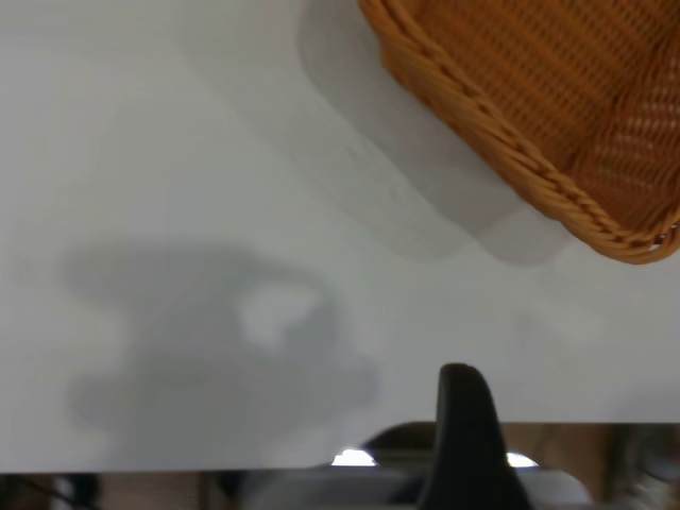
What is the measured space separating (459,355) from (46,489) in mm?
224

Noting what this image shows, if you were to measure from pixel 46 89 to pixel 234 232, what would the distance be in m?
0.114

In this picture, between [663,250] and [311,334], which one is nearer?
[663,250]

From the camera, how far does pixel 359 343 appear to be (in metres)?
0.357

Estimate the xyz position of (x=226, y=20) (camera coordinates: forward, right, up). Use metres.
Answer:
(0.346, -0.064, 0.128)

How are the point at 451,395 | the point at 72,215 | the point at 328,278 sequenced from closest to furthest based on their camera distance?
the point at 451,395, the point at 72,215, the point at 328,278

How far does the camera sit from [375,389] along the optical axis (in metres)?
0.358

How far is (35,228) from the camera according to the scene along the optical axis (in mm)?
320

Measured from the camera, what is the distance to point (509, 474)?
0.296ft

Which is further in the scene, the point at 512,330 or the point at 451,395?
the point at 512,330

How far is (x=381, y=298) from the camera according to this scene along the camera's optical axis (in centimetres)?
36.0

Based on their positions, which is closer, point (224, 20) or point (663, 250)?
point (663, 250)

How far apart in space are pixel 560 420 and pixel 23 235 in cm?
30.9

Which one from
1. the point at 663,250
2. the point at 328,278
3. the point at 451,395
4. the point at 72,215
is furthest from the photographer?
the point at 328,278

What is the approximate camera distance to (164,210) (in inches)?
13.15

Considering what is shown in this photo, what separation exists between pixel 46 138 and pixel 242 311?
0.129m

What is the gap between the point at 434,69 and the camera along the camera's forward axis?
27.0 centimetres

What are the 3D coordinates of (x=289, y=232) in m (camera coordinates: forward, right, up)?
(0.349, -0.031, 0.017)

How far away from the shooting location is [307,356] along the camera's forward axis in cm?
34.9

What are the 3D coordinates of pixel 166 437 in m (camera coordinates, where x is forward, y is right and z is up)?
(0.331, -0.091, -0.088)

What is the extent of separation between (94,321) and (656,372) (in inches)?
12.82

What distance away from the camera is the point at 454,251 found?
37.1cm
